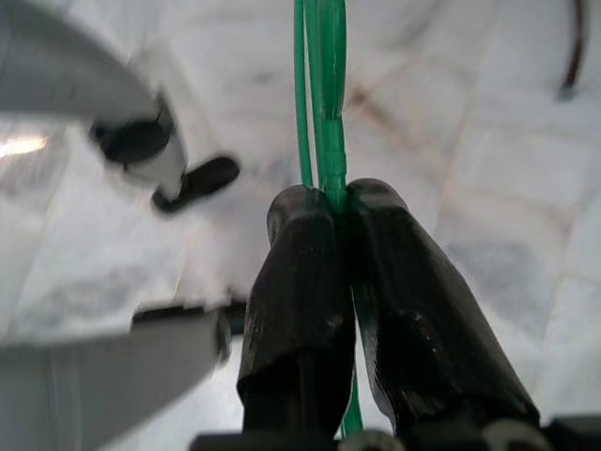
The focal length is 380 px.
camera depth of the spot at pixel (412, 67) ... 0.827 meters
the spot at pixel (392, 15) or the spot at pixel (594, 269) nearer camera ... The spot at pixel (594, 269)
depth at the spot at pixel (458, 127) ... 0.792 meters
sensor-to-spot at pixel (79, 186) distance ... 0.728 meters
